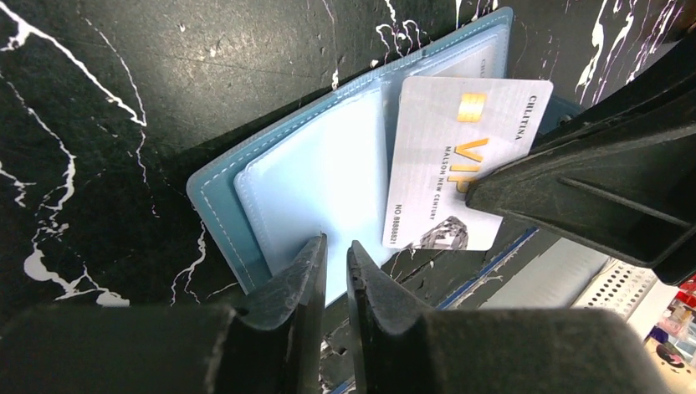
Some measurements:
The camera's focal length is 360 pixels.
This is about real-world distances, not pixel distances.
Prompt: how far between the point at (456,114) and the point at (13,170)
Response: about 13.4 cm

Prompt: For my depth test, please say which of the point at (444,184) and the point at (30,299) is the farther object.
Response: the point at (444,184)

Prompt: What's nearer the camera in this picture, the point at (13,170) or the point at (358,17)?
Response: the point at (13,170)

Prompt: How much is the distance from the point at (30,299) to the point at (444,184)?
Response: about 14.7 cm

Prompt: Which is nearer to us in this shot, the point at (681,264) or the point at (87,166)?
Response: the point at (87,166)

